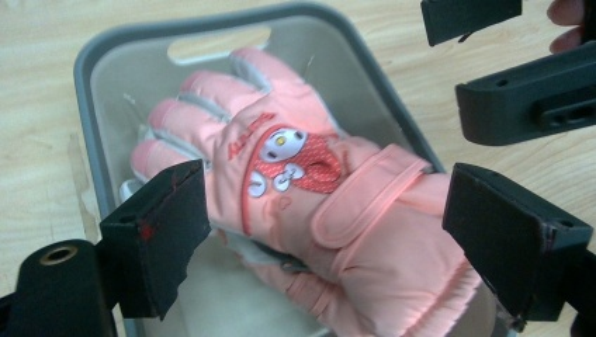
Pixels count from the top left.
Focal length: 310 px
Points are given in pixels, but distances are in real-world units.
### Let me check the distance from the point at (426, 164) to the point at (159, 238).
12.0 centimetres

### Estimate the real-world distance between the point at (395, 245) and the point at (383, 55).
29.2 centimetres

### does the camera sit more than 20 centimetres from the point at (461, 273)
Nope

